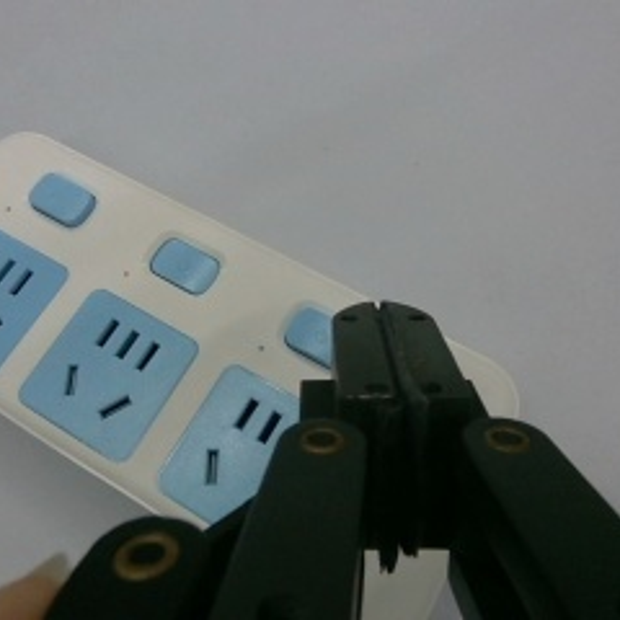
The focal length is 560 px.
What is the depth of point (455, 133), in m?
0.197
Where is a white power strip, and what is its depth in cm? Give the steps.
Pixel: (117, 319)
Edges: (34, 434), (175, 205)
Size in the image = sqrt((175 - 34)^2 + (434 - 205)^2) = 269 px
Physical size ≈ 6.9 cm
Distance = focal length * physical size / size in the image = 560 * 6.9 / 269 = 14.4 cm
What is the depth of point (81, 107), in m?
0.207
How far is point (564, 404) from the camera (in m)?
0.166
